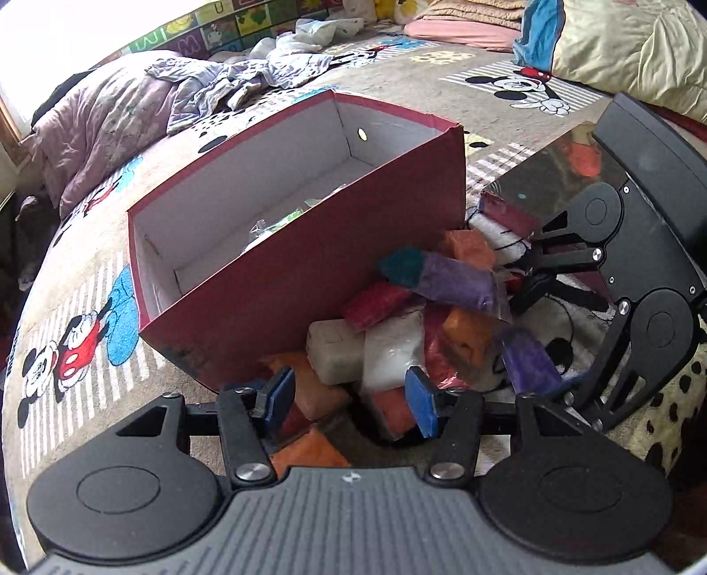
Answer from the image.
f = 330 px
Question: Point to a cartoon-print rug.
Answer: (89, 274)

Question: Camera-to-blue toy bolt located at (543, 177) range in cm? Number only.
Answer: not visible

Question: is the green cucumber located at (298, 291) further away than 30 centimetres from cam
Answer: no green cucumber in view

